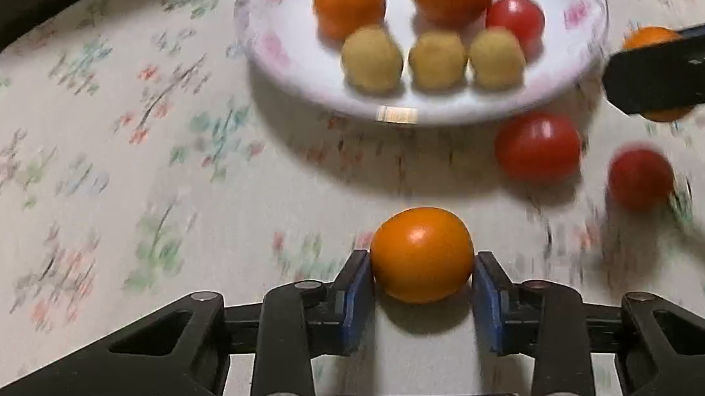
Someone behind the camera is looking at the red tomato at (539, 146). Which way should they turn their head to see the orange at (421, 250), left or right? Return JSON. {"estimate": "left"}
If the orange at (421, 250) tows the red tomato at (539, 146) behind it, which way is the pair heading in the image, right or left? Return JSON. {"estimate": "left"}
